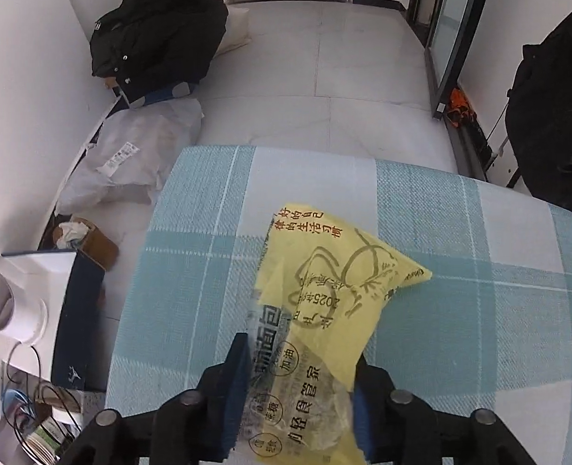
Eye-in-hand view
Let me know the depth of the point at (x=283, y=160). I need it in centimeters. 17.2 centimeters
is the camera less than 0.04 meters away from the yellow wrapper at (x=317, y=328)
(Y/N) N
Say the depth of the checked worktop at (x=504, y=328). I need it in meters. 0.117 meters
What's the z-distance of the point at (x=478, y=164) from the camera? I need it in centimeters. 68.5 centimeters
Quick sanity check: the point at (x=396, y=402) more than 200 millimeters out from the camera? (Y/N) N
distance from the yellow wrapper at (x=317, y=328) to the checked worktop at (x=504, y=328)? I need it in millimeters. 111 millimeters
